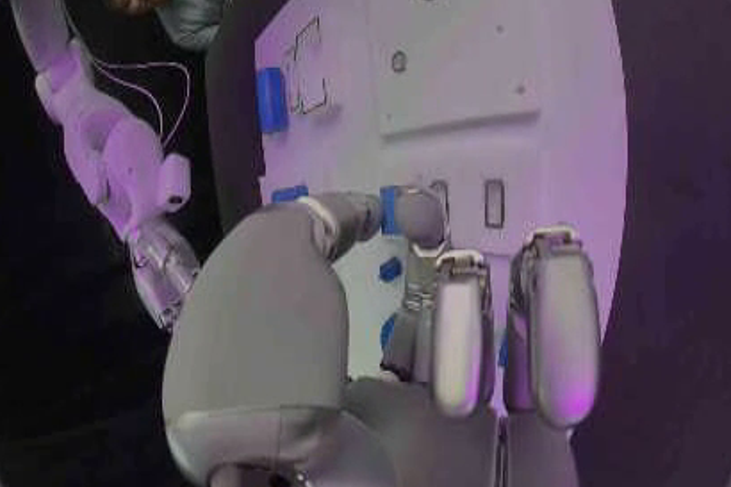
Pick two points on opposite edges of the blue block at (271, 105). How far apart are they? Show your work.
Physical size: about 6.3 cm
Opposite edges: (267, 68), (275, 133)
Size in pixels = sqrt((275 - 267)^2 + (133 - 68)^2) = 65 px
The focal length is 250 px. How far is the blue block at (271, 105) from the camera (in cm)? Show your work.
Distance = focal length * physical size / size in pixels = 250 * 6.3 / 65 = 24.2 cm
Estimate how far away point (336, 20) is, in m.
0.192
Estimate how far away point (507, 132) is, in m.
0.124
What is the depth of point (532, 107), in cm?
10.8
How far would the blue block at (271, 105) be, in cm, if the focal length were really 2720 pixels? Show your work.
Distance = focal length * physical size / size in pixels = 2720 * 6.3 / 65 = 263.6 cm
